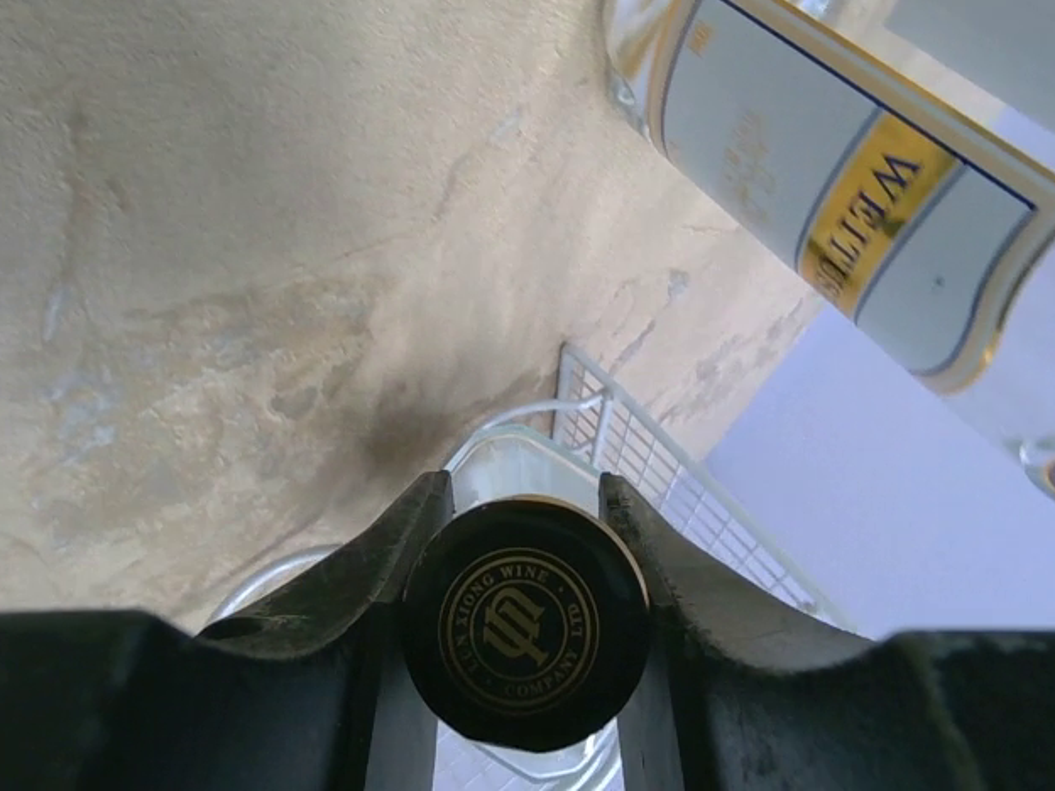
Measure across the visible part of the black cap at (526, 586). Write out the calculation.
True size ≈ 3.2 cm
Edge pixels: (526, 497), (526, 749)
Size in pixels = 749 - 497 = 252 px
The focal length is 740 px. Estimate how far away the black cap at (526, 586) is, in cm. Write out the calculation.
Distance from the camera = focal length * true size / size in pixels = 740 * 3.2 / 252 = 9.4 cm
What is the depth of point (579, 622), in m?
0.097
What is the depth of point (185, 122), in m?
0.118
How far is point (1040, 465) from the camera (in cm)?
12.9
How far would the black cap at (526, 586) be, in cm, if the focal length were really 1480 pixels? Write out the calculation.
Distance from the camera = focal length * true size / size in pixels = 1480 * 3.2 / 252 = 18.8 cm
